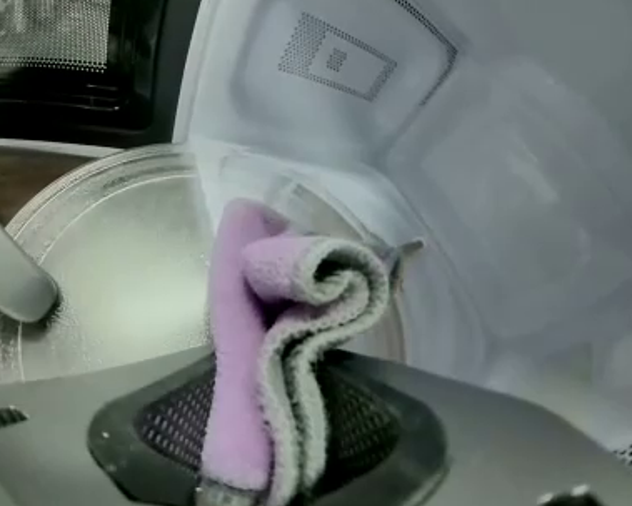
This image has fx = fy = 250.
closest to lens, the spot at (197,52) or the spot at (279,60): the spot at (197,52)
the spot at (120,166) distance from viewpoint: 132 mm
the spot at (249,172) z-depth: 192 mm
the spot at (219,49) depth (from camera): 134 mm
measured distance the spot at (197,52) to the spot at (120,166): 98 mm
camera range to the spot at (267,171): 206 mm
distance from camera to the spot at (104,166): 123 mm
